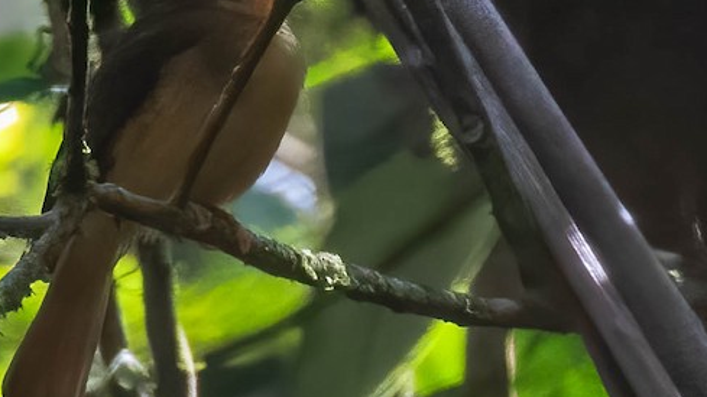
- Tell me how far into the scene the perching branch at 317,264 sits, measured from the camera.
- 27 inches.
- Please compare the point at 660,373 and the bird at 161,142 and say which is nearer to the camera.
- The point at 660,373 is closer to the camera.
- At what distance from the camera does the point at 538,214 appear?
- It's 25 inches away.
